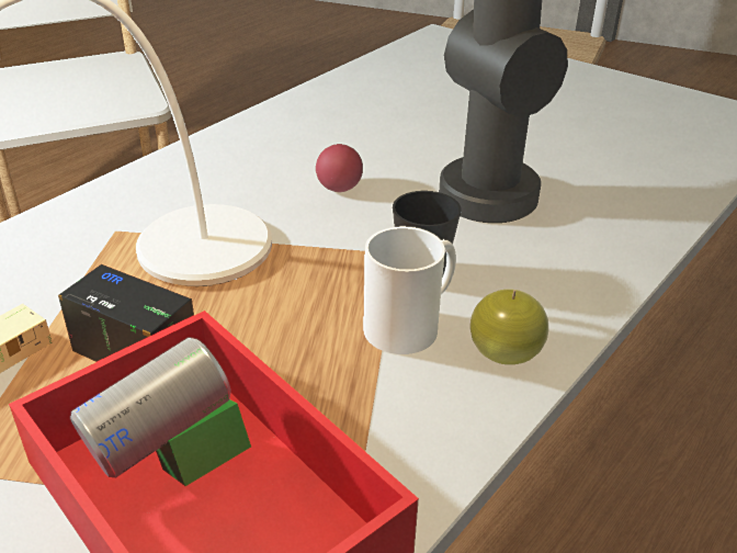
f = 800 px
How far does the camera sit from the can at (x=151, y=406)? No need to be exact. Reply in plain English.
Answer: The can at (x=151, y=406) is at a depth of 646 mm.
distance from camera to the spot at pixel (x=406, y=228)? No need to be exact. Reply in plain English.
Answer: The z-distance from the camera to the spot at pixel (x=406, y=228) is 854 mm.
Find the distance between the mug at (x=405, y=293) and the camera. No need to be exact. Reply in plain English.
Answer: In this image, the depth of the mug at (x=405, y=293) is roughly 807 mm.
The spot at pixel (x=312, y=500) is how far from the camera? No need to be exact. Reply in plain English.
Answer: The spot at pixel (x=312, y=500) appears at a camera distance of 694 mm.
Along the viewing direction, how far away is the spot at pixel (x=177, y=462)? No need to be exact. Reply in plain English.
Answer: From the look of it, the spot at pixel (x=177, y=462) is 674 mm from the camera.
